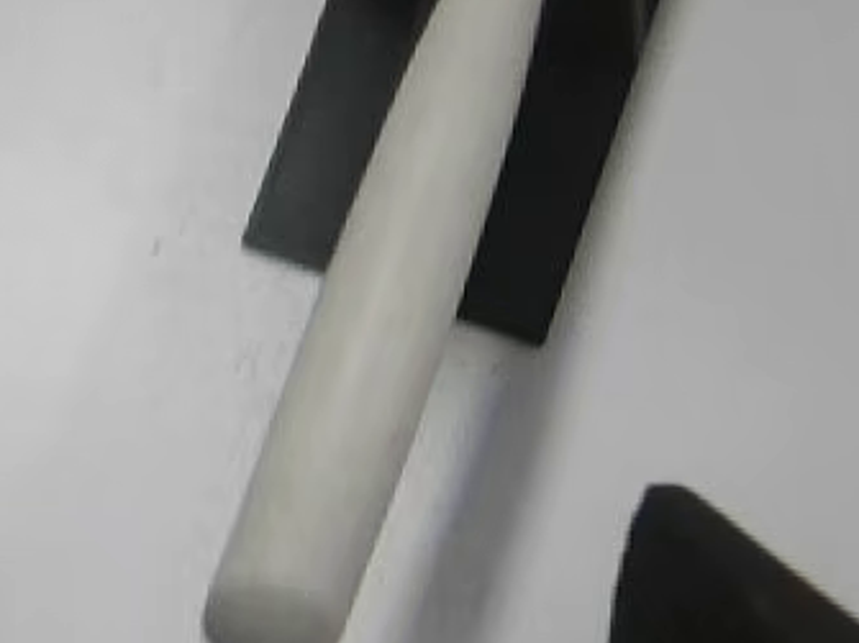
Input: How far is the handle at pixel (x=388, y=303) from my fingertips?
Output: about 2.0 inches
